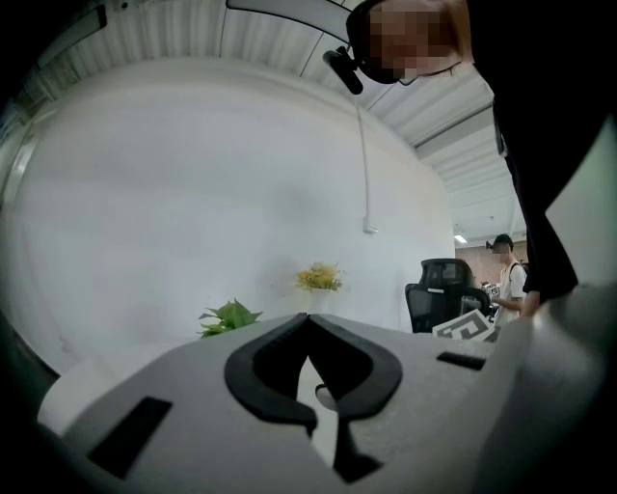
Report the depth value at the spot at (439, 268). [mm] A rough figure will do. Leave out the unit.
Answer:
615
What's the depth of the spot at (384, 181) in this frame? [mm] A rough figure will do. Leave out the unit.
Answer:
956
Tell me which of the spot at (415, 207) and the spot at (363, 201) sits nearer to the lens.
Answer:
spot at (363, 201)
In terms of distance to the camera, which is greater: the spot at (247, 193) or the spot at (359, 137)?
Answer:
spot at (359, 137)
